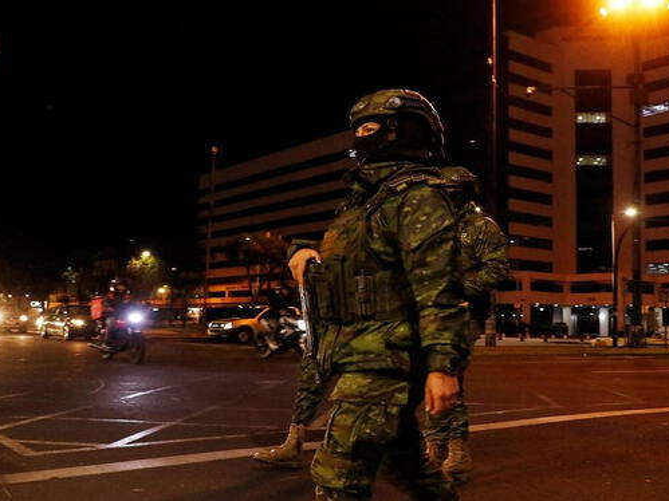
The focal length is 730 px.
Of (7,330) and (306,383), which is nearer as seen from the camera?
(306,383)

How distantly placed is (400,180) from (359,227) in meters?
0.23

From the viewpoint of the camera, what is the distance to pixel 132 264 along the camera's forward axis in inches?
2112

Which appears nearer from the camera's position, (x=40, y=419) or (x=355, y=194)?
(x=355, y=194)

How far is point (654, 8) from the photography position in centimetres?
2187

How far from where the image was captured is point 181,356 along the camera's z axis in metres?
17.2

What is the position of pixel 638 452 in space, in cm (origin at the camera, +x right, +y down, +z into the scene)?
(238, 157, 562)

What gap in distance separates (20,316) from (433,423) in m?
34.9

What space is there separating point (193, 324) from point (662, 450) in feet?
212

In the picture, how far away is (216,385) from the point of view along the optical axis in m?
10.3

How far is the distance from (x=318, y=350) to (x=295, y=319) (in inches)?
428

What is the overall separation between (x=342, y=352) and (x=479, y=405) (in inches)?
240

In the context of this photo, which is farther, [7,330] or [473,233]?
[7,330]

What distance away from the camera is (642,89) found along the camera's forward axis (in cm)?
2145

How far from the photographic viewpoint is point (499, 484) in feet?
15.2

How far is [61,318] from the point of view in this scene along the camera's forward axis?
2654 centimetres

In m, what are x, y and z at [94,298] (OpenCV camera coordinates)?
(-5.27, 1.05, 16.17)

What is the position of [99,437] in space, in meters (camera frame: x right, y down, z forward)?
(-1.93, 1.54, 6.06)

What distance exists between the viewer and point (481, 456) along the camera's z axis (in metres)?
5.47

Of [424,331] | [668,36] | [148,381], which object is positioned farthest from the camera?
[668,36]

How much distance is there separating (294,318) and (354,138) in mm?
10832

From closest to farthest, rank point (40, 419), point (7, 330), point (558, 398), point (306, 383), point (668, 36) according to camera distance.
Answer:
1. point (306, 383)
2. point (40, 419)
3. point (558, 398)
4. point (7, 330)
5. point (668, 36)

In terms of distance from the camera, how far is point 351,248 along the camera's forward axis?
2.69 meters
